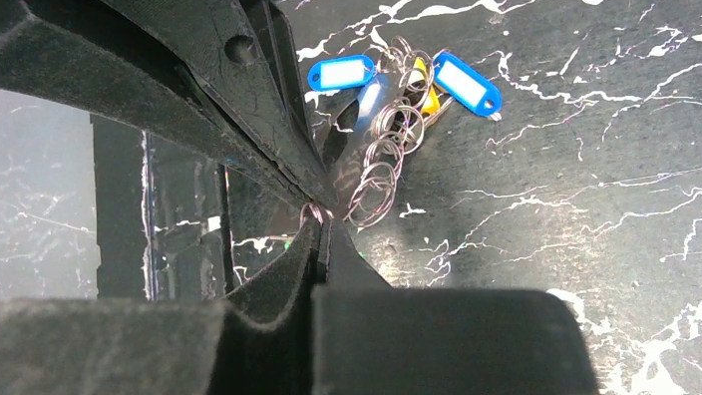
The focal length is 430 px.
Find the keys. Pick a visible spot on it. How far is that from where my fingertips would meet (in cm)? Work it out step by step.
Where the fingertips would meet: pixel (322, 227), depth ≈ 14.9 cm
Keys: pixel (468, 84), depth ≈ 25.7 cm
Forward = object depth − fingertip depth = 25.7 − 14.9 = 10.8 cm
Right of the fingertips ≈ 8.1 cm
Down from the fingertips ≈ -7.2 cm
Straight-line distance = √(forward² + right² + down²) = √(10.8² + 8.1² + (-7.2)²) = 15.3 cm
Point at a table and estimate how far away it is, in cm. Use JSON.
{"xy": [620, 261], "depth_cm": 22.8}
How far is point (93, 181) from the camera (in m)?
0.362
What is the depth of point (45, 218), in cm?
37.6
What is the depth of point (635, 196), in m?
0.230
